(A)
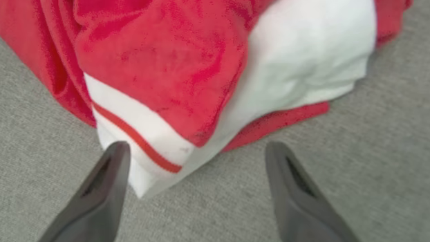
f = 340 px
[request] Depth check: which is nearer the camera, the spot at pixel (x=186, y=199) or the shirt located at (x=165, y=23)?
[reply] The shirt located at (x=165, y=23)
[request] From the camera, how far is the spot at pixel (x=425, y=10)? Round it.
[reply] 0.14 metres
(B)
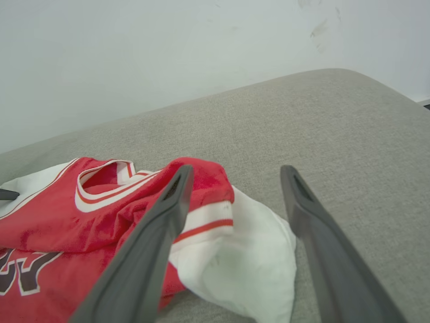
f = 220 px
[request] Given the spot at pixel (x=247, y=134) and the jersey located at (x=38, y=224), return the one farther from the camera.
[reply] The spot at pixel (x=247, y=134)
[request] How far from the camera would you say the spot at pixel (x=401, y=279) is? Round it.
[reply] 0.13 metres
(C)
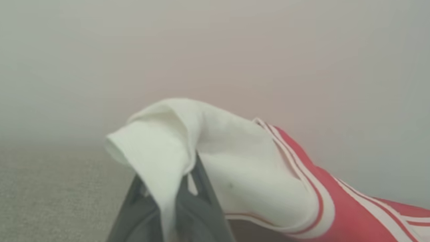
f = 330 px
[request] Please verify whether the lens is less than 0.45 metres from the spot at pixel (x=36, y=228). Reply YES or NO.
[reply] YES
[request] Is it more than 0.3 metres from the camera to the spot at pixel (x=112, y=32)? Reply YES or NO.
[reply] YES
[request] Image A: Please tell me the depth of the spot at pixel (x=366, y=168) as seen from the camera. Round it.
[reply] 0.14 metres
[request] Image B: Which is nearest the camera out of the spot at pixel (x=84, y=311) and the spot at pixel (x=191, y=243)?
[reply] The spot at pixel (x=84, y=311)
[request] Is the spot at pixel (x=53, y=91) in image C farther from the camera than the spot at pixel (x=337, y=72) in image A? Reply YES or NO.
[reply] YES
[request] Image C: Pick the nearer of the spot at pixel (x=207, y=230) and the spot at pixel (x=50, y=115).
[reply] The spot at pixel (x=207, y=230)
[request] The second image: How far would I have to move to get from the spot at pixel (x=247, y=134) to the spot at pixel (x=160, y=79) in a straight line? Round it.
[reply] 0.38 metres
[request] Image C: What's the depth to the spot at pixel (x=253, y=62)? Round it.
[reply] 0.48 metres
